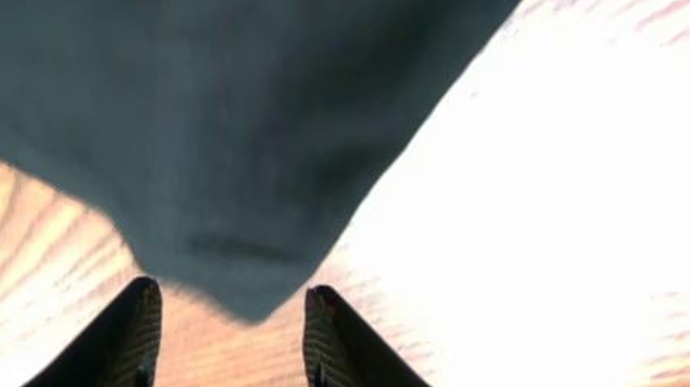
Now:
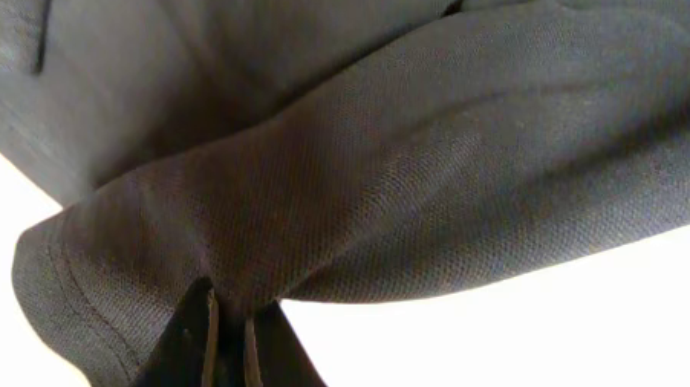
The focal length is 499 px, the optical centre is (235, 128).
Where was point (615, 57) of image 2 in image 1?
out of view
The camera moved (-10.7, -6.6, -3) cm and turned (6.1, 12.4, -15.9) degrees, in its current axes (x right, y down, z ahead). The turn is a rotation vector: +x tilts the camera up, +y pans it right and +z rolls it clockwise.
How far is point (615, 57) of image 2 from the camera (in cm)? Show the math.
Match in image 1: out of view, so can't triangulate
Depth ≈ 15.0 cm
